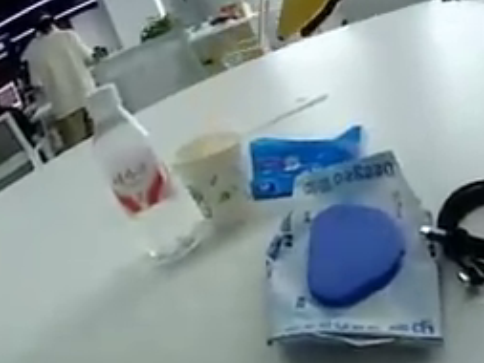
**Question:** open gripper how much for the white paper cup, in cm? Number only.
**Answer:** 5.6

**Question:** Need the farther of the blue packet at [278, 161] and the white paper cup from the camera.
**Answer:** blue packet

**Question:** Whats the length of the white paper cup
Give it in cm. Number only.
**Answer:** 9.6

**Question:** Report the point-to-point distance between the blue packet at [278, 161] and the white paper cup at [209, 170]. Give it in cm. Number only.
**Answer:** 11.0

